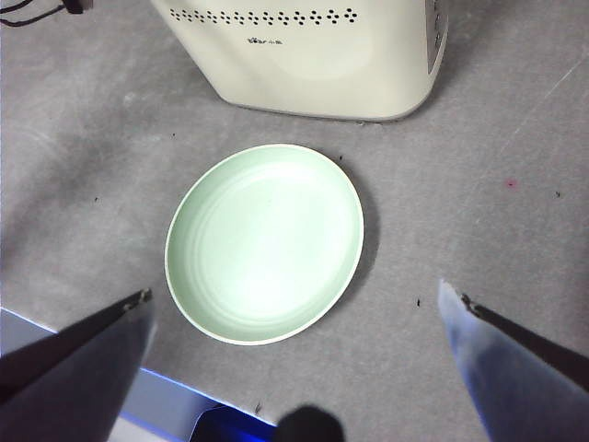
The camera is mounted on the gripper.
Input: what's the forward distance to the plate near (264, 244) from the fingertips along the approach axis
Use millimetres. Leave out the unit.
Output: 258
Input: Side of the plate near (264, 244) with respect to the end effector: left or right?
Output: left
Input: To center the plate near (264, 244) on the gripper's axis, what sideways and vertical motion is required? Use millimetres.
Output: left: 36, down: 99
